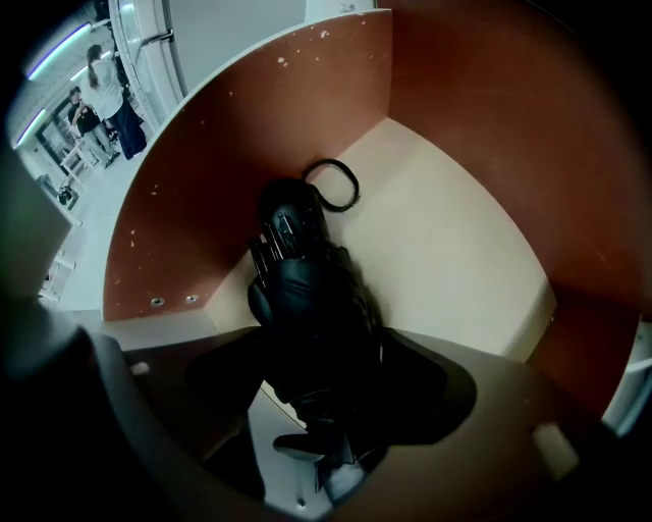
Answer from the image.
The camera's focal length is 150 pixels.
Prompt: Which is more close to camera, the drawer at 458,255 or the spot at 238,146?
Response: spot at 238,146

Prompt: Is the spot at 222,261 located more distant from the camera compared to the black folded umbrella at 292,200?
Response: Yes

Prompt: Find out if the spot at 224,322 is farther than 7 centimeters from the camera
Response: Yes

